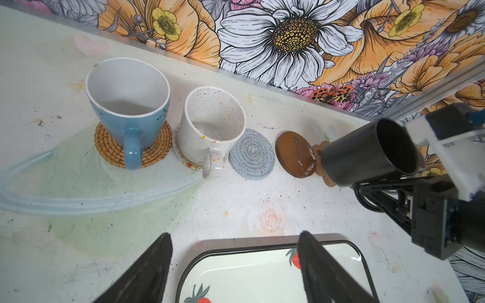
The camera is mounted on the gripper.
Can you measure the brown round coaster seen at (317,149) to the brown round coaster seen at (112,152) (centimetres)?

43.7 cm.

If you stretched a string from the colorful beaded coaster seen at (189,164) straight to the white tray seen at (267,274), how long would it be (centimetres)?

20.4 cm.

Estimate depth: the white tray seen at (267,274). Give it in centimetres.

26.4 cm.

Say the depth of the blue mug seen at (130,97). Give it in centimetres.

23.8 cm.

